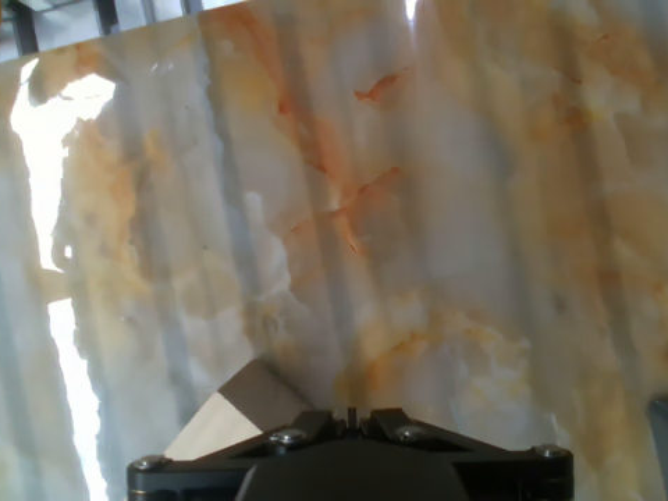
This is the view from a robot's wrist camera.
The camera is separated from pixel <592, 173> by 27 centimeters.
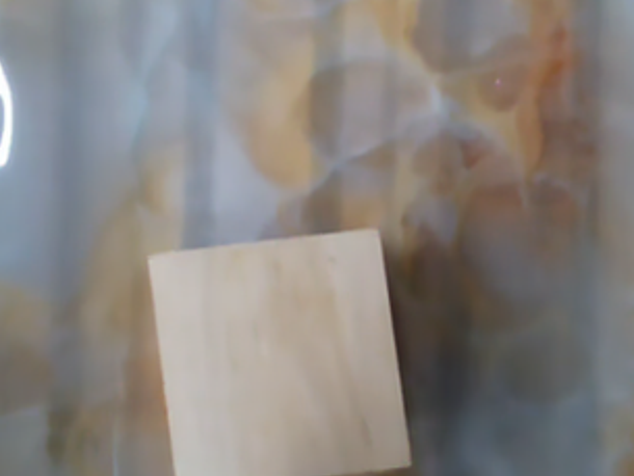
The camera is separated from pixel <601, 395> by 29 centimeters.
